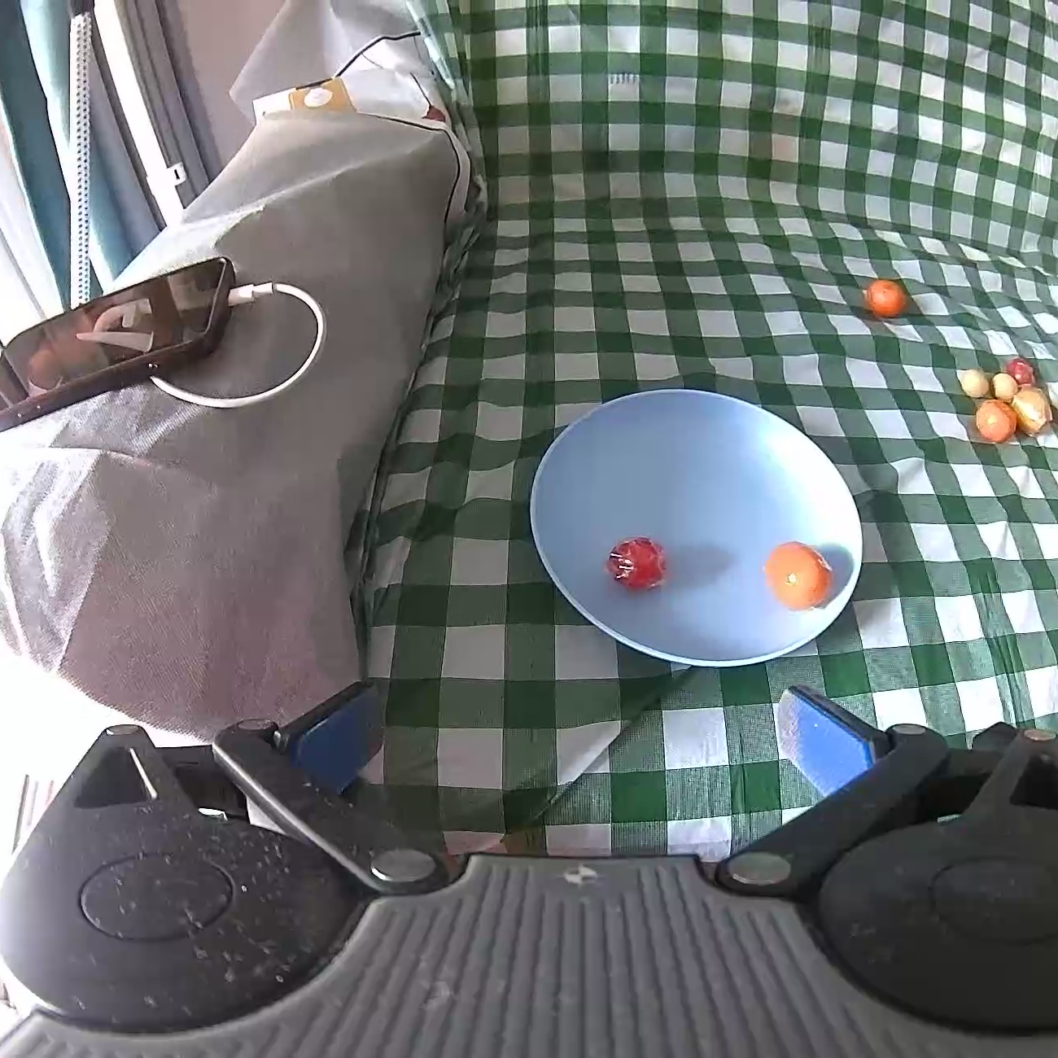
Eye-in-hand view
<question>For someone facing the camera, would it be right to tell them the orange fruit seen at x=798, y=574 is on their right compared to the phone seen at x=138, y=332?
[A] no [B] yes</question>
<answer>[A]</answer>
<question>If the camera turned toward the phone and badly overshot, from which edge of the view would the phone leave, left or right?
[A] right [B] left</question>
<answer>[A]</answer>
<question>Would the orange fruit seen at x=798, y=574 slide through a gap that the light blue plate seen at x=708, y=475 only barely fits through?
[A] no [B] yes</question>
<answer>[B]</answer>
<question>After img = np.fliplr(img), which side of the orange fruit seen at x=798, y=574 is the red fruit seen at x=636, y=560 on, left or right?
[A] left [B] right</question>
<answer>[B]</answer>
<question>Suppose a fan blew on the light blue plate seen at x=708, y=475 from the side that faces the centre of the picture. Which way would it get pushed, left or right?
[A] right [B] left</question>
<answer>[A]</answer>
